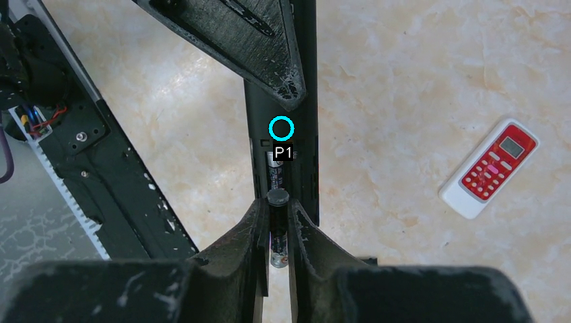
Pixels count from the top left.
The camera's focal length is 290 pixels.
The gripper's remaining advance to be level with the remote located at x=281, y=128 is 0.031 m.
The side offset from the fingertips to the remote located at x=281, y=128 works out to 0.002 m right.
